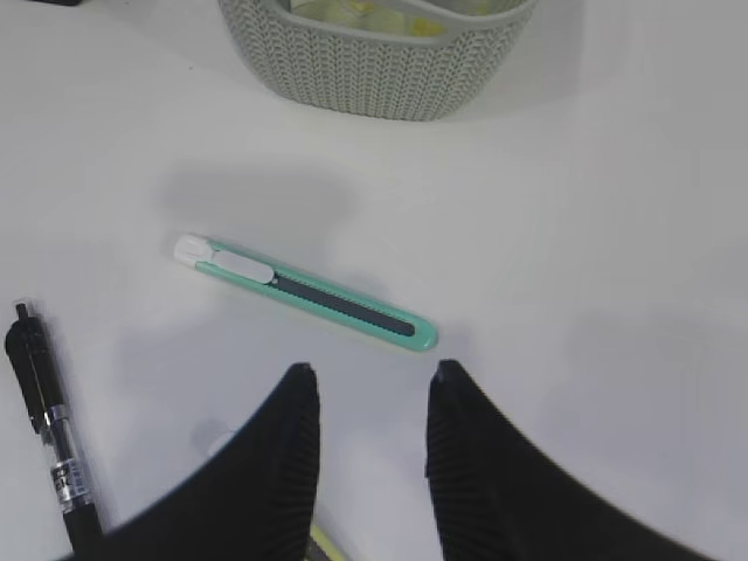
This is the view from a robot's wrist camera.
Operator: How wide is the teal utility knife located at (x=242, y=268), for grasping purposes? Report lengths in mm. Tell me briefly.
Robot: 16 millimeters
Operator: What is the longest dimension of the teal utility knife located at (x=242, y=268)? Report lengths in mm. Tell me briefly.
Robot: Somewhere around 129 millimeters.
